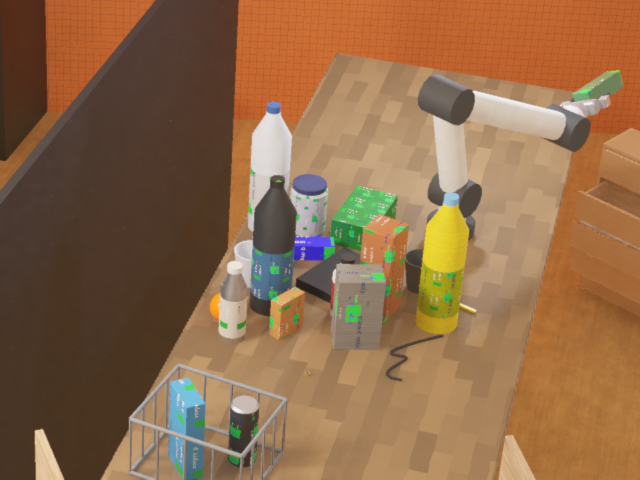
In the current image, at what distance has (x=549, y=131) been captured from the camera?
3930 mm

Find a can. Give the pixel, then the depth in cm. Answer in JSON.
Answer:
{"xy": [243, 428], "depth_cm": 315.5}

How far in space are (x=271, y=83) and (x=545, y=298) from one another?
1427 millimetres

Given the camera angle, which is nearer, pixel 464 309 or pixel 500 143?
pixel 464 309

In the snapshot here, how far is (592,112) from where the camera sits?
13.476 ft

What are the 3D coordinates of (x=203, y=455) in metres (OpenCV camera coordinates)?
(-0.213, 0.394, 3.149)

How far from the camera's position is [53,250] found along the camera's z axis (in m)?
3.561

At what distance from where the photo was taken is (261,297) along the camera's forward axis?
3.615 meters

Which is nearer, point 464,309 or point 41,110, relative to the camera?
point 464,309

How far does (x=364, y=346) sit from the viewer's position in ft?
11.644

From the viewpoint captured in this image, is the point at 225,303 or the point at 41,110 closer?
the point at 225,303

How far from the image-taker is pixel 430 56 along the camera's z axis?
6259mm

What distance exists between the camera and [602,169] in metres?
5.294

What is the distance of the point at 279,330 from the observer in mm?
3550

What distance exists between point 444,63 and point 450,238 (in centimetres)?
285.7

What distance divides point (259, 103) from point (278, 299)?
9.415 feet

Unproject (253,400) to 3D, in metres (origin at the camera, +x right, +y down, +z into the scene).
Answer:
(-0.122, 0.295, 3.165)

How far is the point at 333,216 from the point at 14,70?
225.3cm
